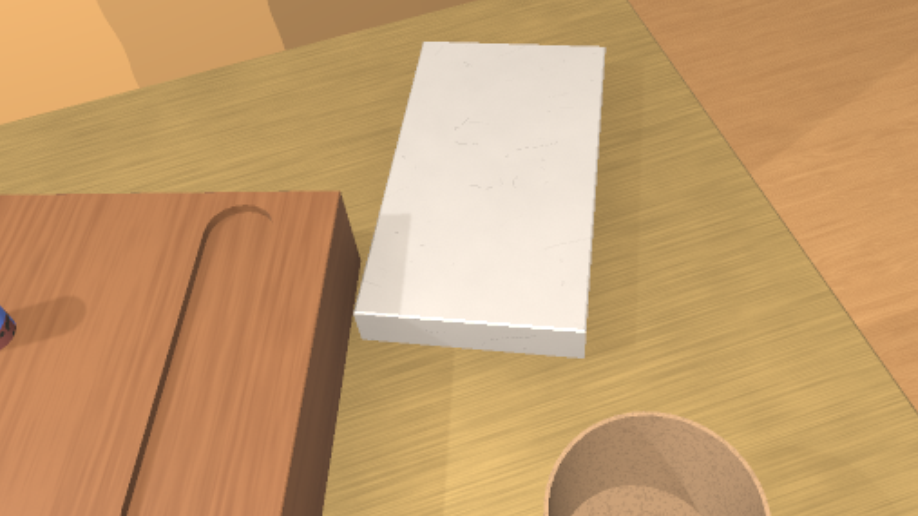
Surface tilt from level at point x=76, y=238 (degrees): 0 degrees
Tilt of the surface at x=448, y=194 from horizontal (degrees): 0 degrees
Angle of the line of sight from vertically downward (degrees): 37 degrees
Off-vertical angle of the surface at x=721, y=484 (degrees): 2 degrees
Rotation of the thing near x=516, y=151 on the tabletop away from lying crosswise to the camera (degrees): 82 degrees
